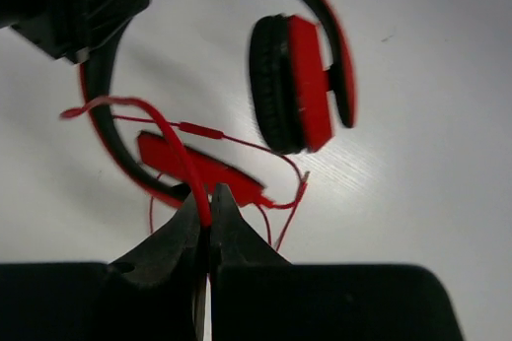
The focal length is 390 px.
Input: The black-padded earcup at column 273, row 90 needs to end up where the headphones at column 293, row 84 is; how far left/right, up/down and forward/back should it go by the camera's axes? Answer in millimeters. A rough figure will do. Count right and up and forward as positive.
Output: (11, 3, -2)
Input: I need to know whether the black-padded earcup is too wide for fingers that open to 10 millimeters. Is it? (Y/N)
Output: Y
